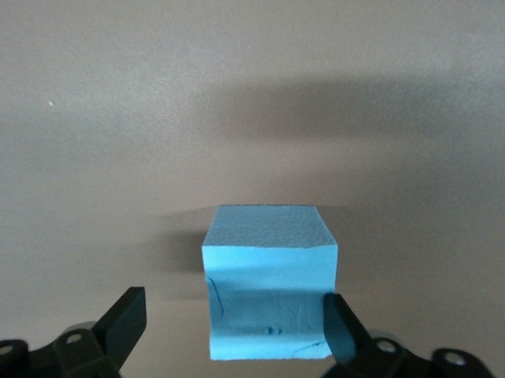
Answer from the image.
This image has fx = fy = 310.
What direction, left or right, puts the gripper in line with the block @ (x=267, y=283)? right
